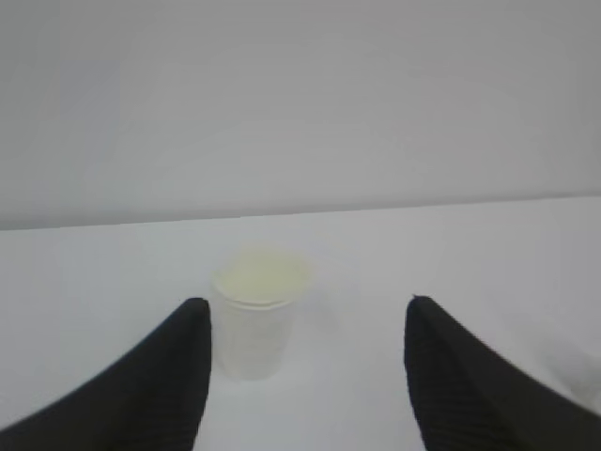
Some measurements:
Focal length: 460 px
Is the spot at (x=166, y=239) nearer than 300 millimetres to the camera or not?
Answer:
no
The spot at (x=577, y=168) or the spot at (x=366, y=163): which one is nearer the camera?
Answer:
the spot at (x=366, y=163)
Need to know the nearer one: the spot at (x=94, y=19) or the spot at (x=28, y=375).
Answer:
the spot at (x=28, y=375)
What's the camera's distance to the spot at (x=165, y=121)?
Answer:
about 517 millimetres
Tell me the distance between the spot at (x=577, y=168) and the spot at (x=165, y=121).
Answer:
about 640 millimetres
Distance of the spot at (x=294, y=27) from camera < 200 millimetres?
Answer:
no
